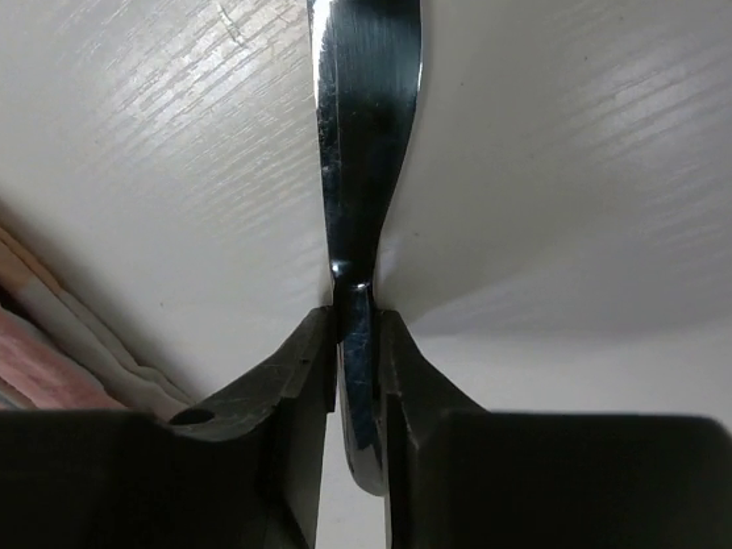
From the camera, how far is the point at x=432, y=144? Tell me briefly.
The camera depth at the point at x=432, y=144 is 11.3 centimeters.
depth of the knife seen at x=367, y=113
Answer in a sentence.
In camera coordinates, the knife seen at x=367, y=113 has a depth of 10.7 centimeters.
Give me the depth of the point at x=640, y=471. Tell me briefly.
The camera depth at the point at x=640, y=471 is 3.1 centimeters.
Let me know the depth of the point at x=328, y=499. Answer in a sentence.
From the lens, the point at x=328, y=499 is about 21.9 centimeters away.
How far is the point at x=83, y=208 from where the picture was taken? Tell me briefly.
The point at x=83, y=208 is at a depth of 13.8 centimeters.
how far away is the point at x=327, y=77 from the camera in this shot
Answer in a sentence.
The camera is separated from the point at x=327, y=77 by 10.3 centimeters.
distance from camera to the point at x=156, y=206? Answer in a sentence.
The point at x=156, y=206 has a depth from the camera of 13.4 centimeters.
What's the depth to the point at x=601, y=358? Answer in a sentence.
The point at x=601, y=358 lies at roughly 14.7 centimeters from the camera.
